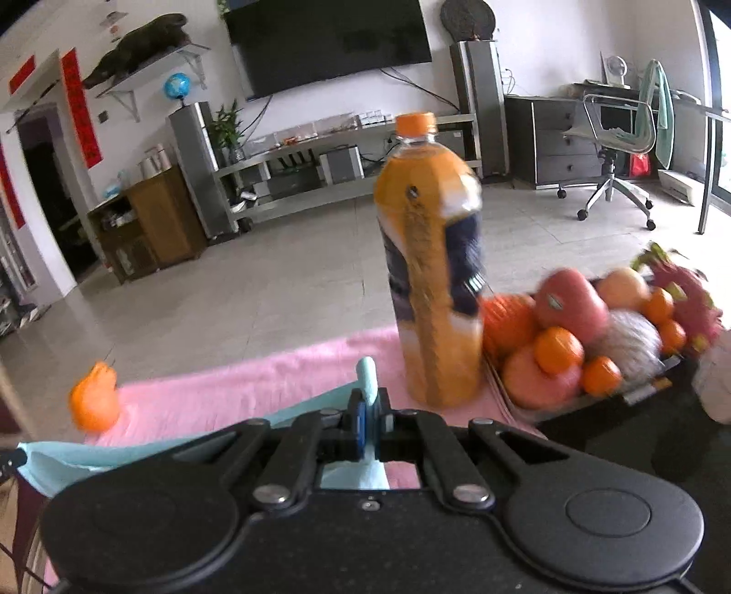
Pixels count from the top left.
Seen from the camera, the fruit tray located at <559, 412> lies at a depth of 27.7 centimeters.
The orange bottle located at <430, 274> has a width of 7.5 centimeters.
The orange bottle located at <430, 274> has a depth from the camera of 24.6 centimeters.
